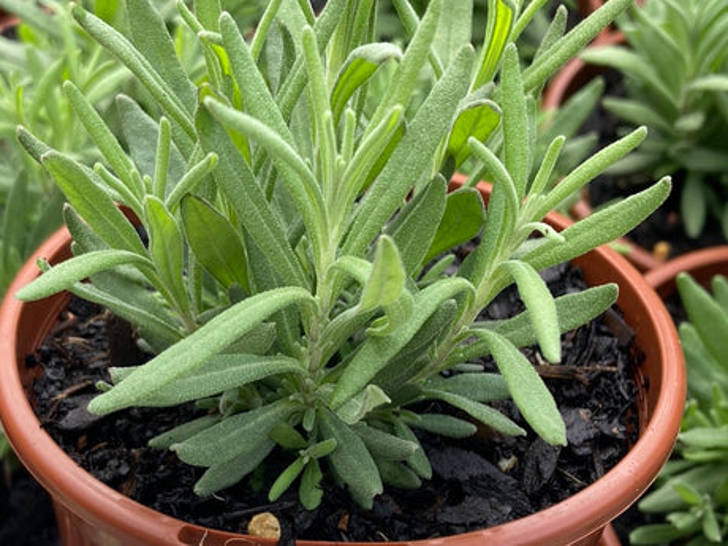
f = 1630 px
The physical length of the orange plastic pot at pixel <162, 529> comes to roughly 142 millimeters.
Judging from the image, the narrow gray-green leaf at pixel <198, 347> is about 45 millimeters long.
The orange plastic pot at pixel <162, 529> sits 329 millimeters from the camera.
